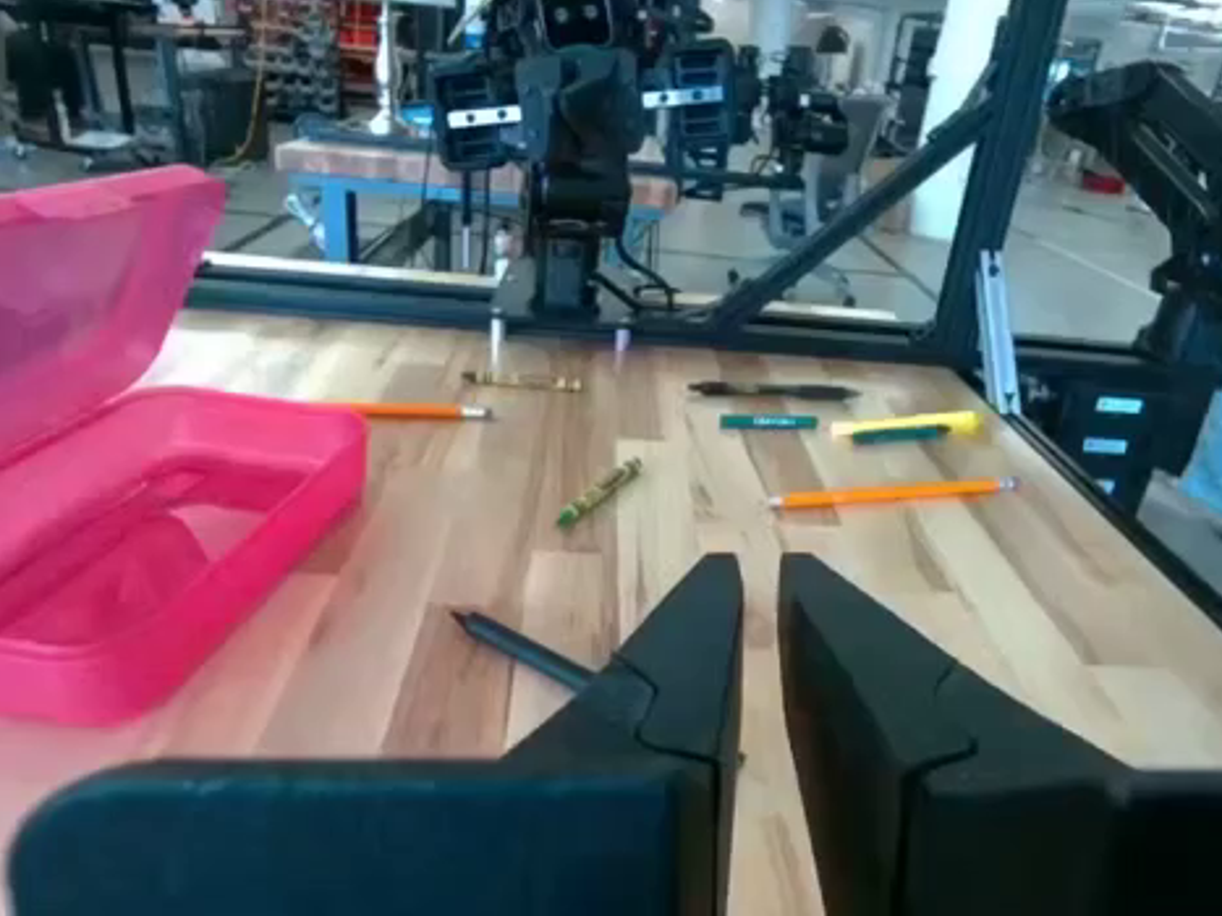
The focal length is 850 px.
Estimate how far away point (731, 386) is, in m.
0.677
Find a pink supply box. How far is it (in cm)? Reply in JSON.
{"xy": [85, 519], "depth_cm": 40.9}
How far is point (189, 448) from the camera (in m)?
0.462
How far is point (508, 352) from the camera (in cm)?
69.9
